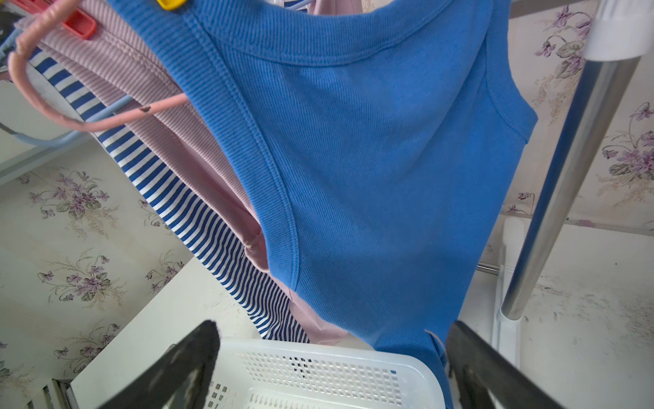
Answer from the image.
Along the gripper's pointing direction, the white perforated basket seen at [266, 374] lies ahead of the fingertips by 0.15m.
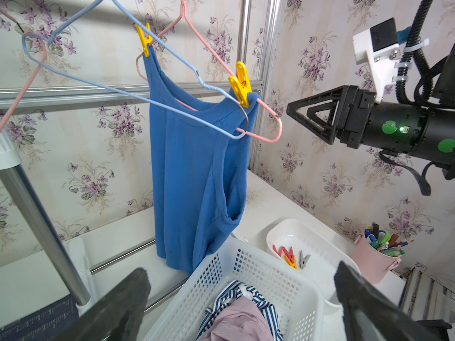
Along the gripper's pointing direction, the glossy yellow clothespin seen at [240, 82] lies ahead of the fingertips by 0.18m.
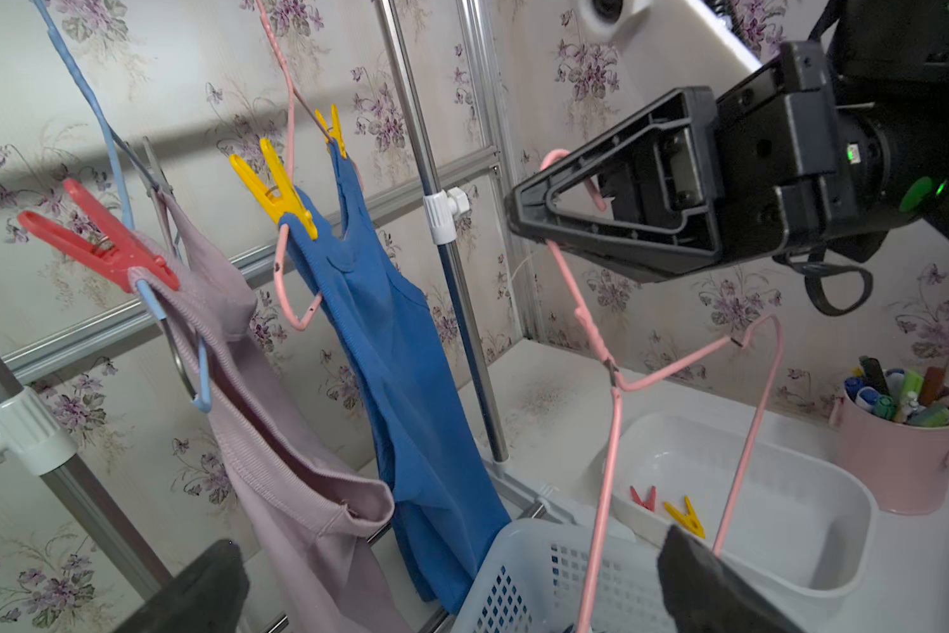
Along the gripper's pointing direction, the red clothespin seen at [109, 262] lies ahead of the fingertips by 0.11m.
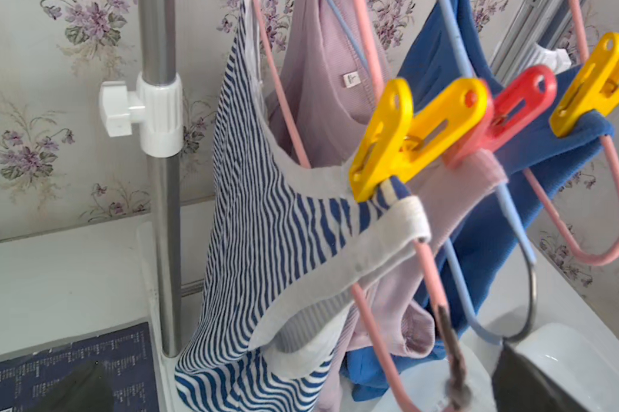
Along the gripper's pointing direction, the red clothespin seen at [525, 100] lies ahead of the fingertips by 0.09m.
